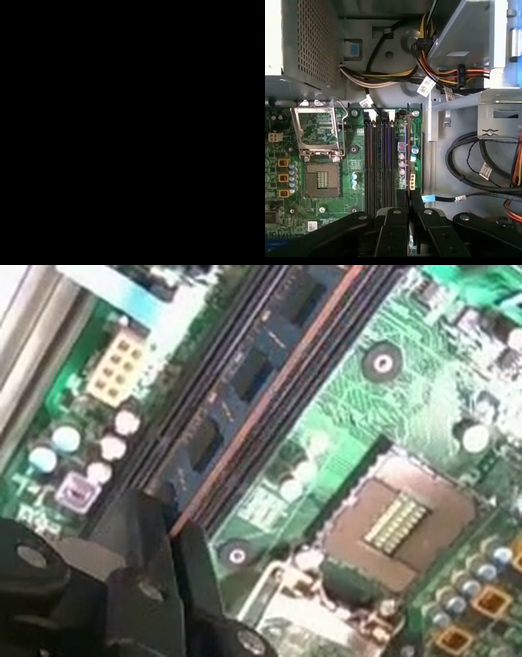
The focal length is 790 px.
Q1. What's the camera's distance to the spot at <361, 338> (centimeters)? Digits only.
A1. 24.4

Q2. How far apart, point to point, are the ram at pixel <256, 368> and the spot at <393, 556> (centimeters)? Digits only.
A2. 8.3

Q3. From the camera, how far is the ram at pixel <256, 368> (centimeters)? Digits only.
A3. 23.3

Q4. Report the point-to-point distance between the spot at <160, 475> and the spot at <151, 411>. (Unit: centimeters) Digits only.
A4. 2.1

